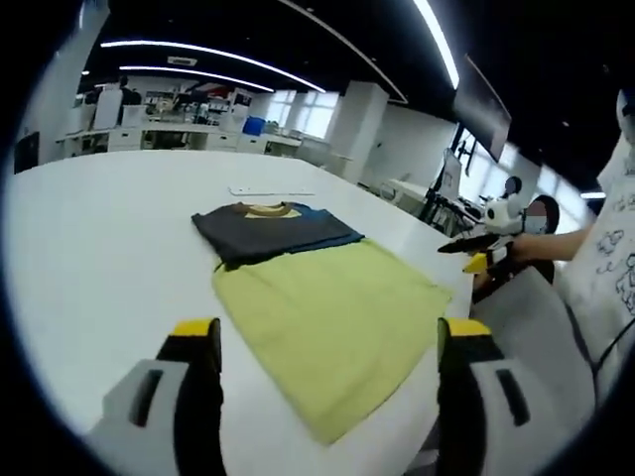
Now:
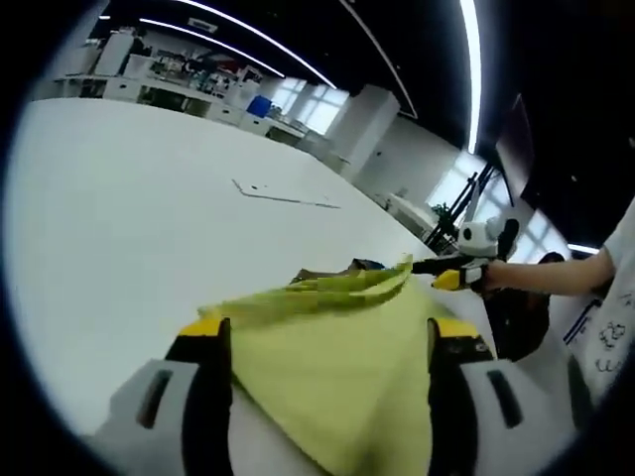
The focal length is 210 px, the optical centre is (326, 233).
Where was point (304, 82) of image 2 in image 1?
[294, 92]
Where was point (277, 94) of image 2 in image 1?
[271, 109]
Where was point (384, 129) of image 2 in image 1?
[379, 120]
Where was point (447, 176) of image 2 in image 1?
hidden
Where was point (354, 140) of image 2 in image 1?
[352, 137]
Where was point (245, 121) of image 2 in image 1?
[242, 142]
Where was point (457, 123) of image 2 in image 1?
[446, 99]
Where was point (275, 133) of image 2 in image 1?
[275, 147]
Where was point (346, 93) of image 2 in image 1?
[336, 94]
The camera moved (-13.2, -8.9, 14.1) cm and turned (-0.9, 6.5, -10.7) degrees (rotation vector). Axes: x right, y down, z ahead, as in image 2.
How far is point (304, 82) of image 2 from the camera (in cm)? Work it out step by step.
In image 1: (294, 92)
Lens distortion: too large to triangulate
Depth by eye ~ 556.2 cm
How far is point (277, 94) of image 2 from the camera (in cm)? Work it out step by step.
In image 1: (271, 109)
Lens distortion: too large to triangulate
Depth by eye ~ 579.8 cm
